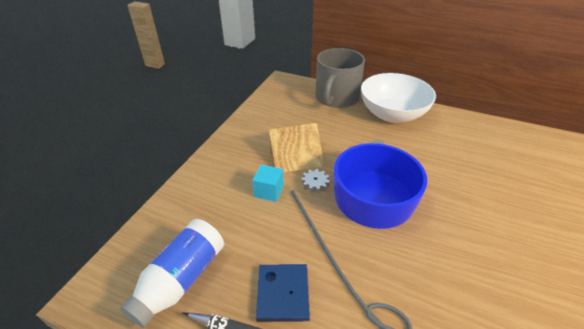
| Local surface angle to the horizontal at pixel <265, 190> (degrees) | 90 |
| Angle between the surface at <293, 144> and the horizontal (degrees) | 39 |
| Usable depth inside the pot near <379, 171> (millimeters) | 46 |
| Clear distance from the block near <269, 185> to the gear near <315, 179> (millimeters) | 26 |
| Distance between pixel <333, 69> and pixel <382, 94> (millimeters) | 121 |
